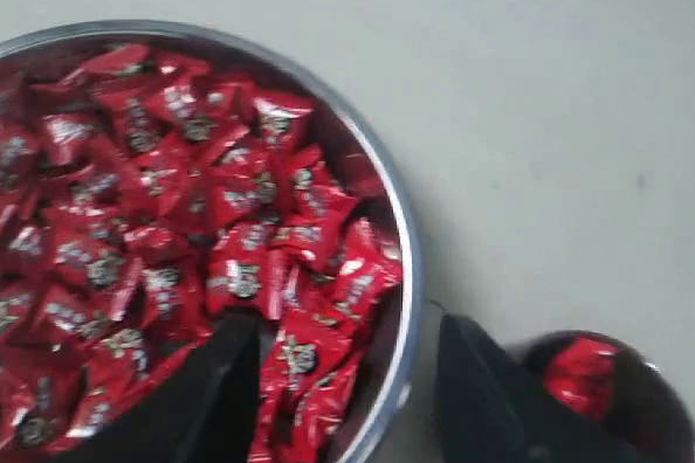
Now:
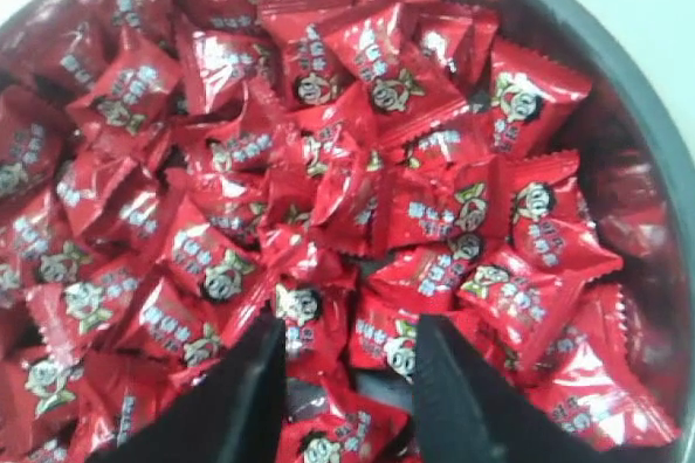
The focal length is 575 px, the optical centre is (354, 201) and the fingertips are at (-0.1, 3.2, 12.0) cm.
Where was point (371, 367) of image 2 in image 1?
[224, 305]
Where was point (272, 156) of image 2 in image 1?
[121, 186]
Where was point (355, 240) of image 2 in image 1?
[193, 224]
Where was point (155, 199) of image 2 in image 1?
[35, 231]
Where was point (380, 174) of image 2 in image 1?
[200, 176]
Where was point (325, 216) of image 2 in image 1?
[169, 209]
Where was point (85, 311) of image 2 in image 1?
out of view
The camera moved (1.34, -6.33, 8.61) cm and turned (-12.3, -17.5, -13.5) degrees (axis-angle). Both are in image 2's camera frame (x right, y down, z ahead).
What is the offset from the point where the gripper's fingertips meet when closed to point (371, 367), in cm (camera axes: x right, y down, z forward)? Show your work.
Same point in image 1: (224, 305)
Lens distortion: small
Corrected for the turn = (224, 305) rotated by (12.3, 17.5, 13.5) degrees = (396, 168)
Shift in y = 168 - 367 = -199 px
Pixels from centre = 168 - 201 = -33 px
Depth = (focal length * move down - pixels from centre * move ahead) / shift = (575 * (-6.33) - (-33) * 8.61) / (-199) = (-3639.75 - (-284.13)) / (-199) = -3355.62 / (-199) = 16.9 cm
Right of the camera = (x - centre x) * depth / focal length = (371 - 354) * 16.9 / 575 = 0.5 cm
Down from the camera = (y - centre y) * depth / focal length = (367 - 201) * 16.9 / 575 = 4.9 cm
Offset = (right, down, depth) - fingertips = (0.5, 4.9, 16.9) - (-0.1, 3.2, 12.0) = (0.6, 1.7, 4.9) cm
If I closed now, would that point be between the fingertips? no
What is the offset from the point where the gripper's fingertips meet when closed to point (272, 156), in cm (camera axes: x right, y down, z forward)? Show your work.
Same point in image 1: (121, 186)
Lens distortion: small
Corrected for the turn = (121, 186) rotated by (12.3, 17.5, 13.5) degrees = (326, 33)
Shift in y = 33 - 156 = -123 px
Pixels from centre = 33 - 201 = -168 px
Depth = (focal length * move down - pixels from centre * move ahead) / shift = (575 * (-6.33) - (-168) * 8.61) / (-123) = (-3639.75 - (-1446.48)) / (-123) = -2193.27 / (-123) = 17.8 cm
Right of the camera = (x - centre x) * depth / focal length = (272 - 354) * 17.8 / 575 = -2.5 cm
Down from the camera = (y - centre y) * depth / focal length = (156 - 201) * 17.8 / 575 = -1.4 cm
Offset = (right, down, depth) - fingertips = (-2.5, -1.4, 17.8) - (-0.1, 3.2, 12.0) = (-2.4, -4.6, 5.8) cm
If I closed now, would that point be between the fingertips? no
